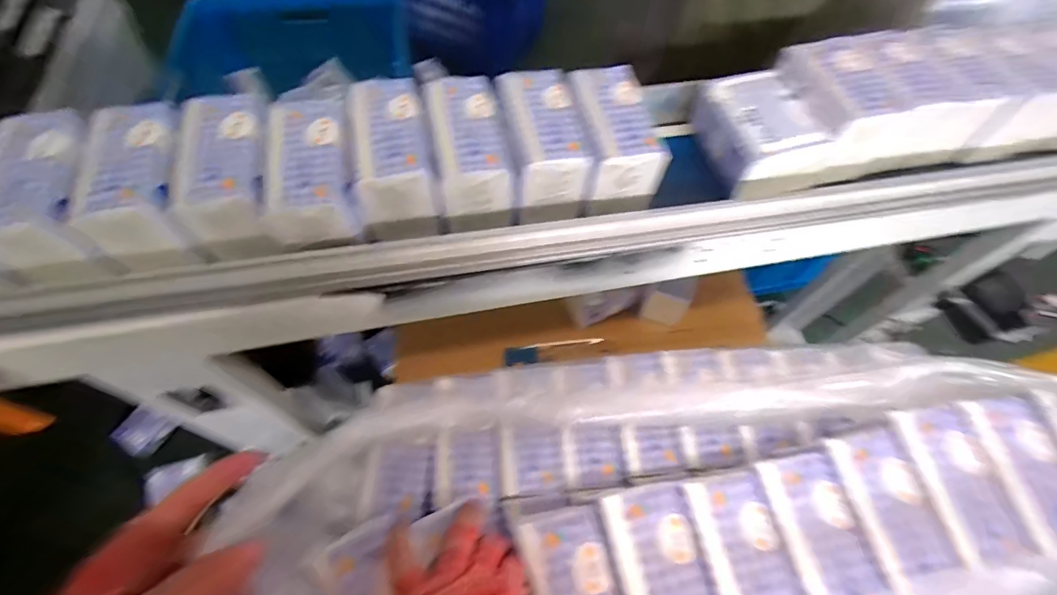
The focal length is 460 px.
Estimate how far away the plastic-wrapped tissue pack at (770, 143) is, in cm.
48.4
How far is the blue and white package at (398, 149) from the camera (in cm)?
42.5
